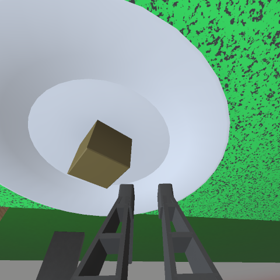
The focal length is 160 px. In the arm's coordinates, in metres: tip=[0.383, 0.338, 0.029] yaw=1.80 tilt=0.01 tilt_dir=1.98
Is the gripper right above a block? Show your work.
Block: pixel (102, 155)
Going straight down, the gripper lands at: (144, 131)
Error right in the image ≈ -0.034 m
Error up in the image ≈ 0.007 m (measured in the arm's xy plane; from this camera angle, the point appears below the landing spot)
Image right, in the arm's axes = (cos(yaw), sin(yaw)) = (cos(1.80), sin(1.80)) = (-0.227, 0.974)
Image up, in the arm's axes = (-sin(yaw), cos(yaw)) = (-0.974, -0.227)
Move = error right × image right + error up × image up = -0.034 × (-0.227, 0.974) + 0.007 × (-0.974, -0.227) = (0.001, -0.035) m
Goal = tip + move = (0.383, 0.338) + (0.001, -0.035) = (0.384, 0.303) m
Distance to move = √(0.001² + (-0.035)²) = 0.035 m
Lined up (within 0.02 m)? 0.035 ≥ 0.02, so no
